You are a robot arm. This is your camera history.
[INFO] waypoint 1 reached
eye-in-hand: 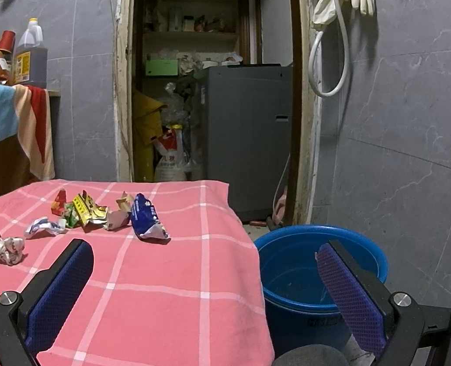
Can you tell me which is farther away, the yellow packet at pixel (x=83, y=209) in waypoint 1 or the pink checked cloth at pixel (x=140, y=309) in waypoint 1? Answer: The yellow packet.
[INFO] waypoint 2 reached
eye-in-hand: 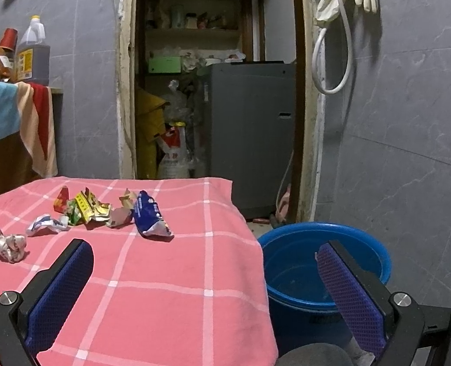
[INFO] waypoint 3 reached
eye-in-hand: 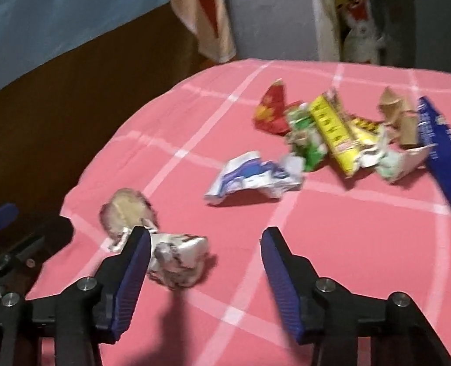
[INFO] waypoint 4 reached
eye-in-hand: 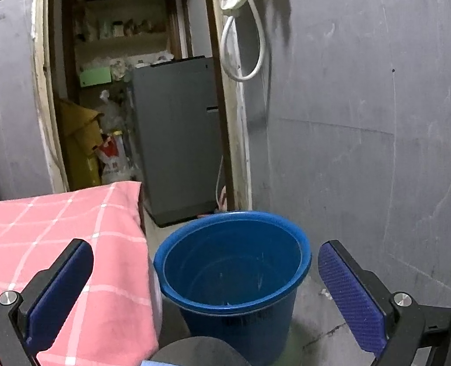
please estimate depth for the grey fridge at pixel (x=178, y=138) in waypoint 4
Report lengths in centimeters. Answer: 133.5 centimeters.
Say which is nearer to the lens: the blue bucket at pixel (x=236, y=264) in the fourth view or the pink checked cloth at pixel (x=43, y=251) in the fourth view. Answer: The pink checked cloth.
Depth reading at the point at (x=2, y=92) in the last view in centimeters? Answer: 66.4 centimeters.
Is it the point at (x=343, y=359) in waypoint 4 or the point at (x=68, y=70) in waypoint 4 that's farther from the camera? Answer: The point at (x=68, y=70) in waypoint 4.
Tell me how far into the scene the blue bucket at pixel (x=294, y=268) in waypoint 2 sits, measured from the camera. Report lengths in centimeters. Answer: 59.2 centimeters.
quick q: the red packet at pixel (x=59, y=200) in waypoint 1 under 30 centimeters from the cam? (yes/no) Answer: No.
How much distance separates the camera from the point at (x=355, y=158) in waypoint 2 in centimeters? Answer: 94.1 centimeters.
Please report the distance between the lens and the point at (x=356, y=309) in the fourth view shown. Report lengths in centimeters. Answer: 8.0 centimeters.
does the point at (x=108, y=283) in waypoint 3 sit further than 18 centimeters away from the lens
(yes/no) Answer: No.
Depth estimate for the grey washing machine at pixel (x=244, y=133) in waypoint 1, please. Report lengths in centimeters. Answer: 134.1 centimeters.
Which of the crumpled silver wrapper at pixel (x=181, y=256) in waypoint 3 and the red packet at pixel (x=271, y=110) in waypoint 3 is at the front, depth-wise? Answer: The crumpled silver wrapper.
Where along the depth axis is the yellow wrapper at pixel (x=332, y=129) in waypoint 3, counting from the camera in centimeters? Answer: 18.1 centimeters.
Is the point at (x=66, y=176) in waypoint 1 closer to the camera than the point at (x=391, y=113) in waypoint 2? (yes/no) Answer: No.
